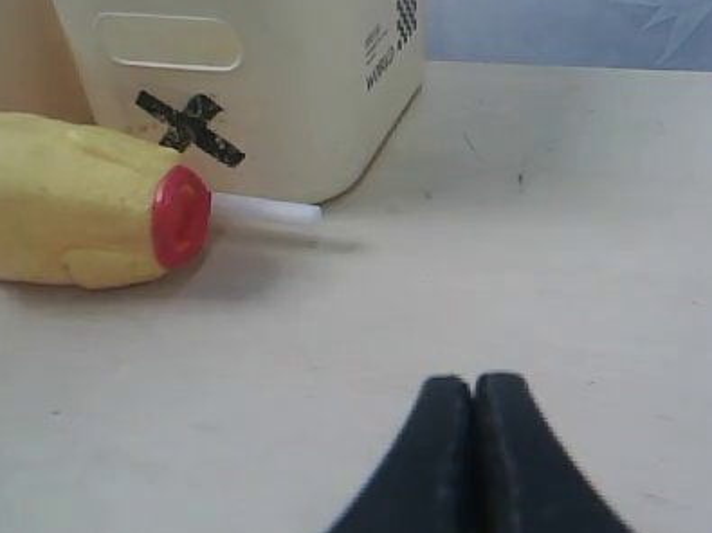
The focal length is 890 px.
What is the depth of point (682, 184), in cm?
53.0
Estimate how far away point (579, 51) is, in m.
0.819
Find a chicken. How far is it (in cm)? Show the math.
Position in the image: (13, 195)
Edge pixels: (44, 282), (59, 123)
Span in pixels = sqrt((59 - 44)^2 + (282 - 123)^2) = 160 px
Actual span ≈ 7.8 cm
Depth = focal length * actual span / span in pixels = 890 * 7.8 / 160 = 43.4 cm
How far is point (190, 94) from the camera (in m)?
0.472
